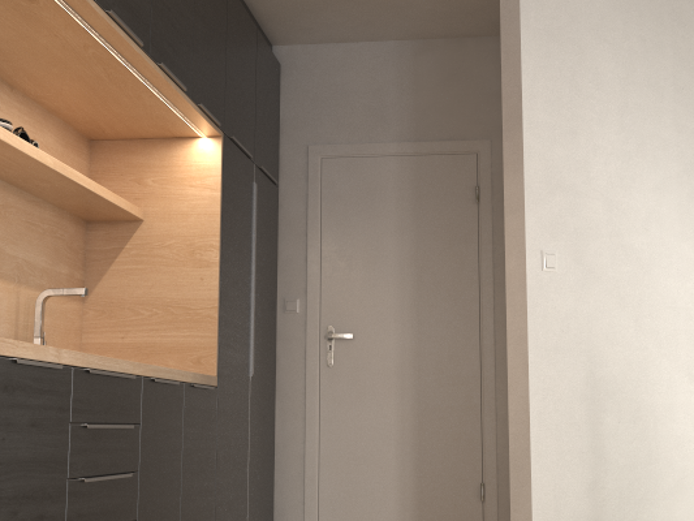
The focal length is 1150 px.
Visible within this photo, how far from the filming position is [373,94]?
6168 millimetres

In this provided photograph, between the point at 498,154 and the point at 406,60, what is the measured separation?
713 mm

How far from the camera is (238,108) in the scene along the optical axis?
5.27 m

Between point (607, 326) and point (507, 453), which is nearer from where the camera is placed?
point (607, 326)

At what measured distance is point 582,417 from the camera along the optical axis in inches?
174

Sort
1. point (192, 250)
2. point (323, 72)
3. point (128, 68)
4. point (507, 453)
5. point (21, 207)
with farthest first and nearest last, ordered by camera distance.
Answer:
1. point (323, 72)
2. point (507, 453)
3. point (192, 250)
4. point (21, 207)
5. point (128, 68)

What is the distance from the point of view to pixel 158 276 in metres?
4.91

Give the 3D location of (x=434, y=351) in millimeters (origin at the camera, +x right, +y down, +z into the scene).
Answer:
(446, 461, 5926)

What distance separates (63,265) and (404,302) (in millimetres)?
1941

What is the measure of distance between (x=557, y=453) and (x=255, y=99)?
2342mm

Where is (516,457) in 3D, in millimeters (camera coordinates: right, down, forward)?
(623, 726, 4290)

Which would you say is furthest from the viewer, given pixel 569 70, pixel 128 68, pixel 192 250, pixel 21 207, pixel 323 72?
pixel 323 72

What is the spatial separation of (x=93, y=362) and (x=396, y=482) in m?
2.77

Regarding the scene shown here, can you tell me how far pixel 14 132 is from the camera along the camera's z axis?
3.98 metres

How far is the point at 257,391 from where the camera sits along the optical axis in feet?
18.3

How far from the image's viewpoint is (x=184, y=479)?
14.2 feet

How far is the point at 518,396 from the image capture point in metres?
4.30

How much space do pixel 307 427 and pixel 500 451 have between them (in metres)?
0.98

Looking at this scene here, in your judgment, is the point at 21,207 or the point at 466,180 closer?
the point at 21,207

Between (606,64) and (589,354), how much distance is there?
121 centimetres

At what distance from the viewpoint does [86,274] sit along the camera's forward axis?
16.3 ft

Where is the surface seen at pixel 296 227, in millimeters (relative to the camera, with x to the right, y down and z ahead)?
(-270, -177, 6125)

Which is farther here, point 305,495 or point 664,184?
point 305,495
